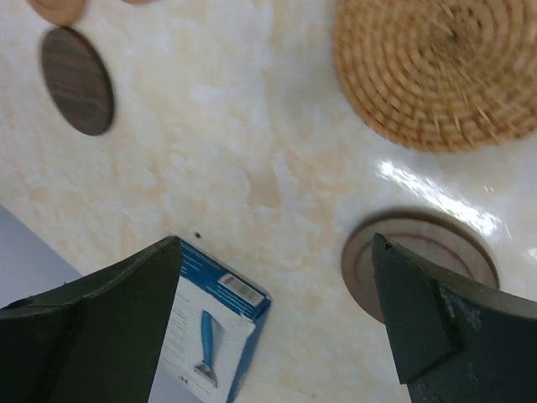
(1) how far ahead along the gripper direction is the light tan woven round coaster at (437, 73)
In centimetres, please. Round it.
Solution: 6
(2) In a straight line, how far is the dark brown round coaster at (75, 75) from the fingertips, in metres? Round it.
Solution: 0.24
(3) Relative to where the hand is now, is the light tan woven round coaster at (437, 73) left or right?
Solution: right
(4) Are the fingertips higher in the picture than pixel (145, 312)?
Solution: yes
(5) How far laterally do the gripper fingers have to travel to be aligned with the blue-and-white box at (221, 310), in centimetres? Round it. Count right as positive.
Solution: -4
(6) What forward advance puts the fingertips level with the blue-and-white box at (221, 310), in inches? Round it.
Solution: 1
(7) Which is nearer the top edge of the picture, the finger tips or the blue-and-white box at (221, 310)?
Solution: the finger tips
